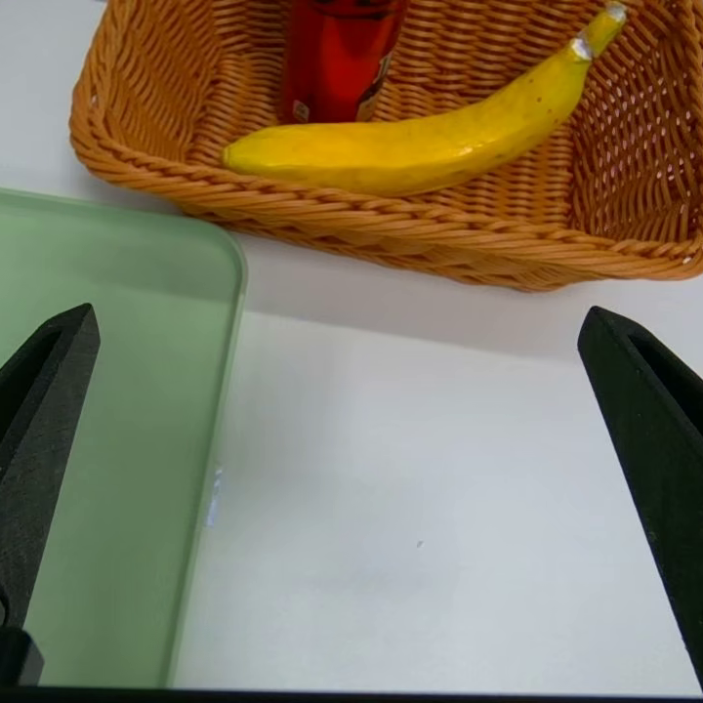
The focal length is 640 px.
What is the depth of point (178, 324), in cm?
33.5
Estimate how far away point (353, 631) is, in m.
0.286
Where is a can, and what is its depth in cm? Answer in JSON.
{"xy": [343, 30], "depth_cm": 29.5}
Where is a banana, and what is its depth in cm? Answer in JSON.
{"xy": [404, 157], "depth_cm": 33.3}
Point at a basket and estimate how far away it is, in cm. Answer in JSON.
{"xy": [603, 208], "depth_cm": 34.3}
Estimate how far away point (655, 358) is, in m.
0.099
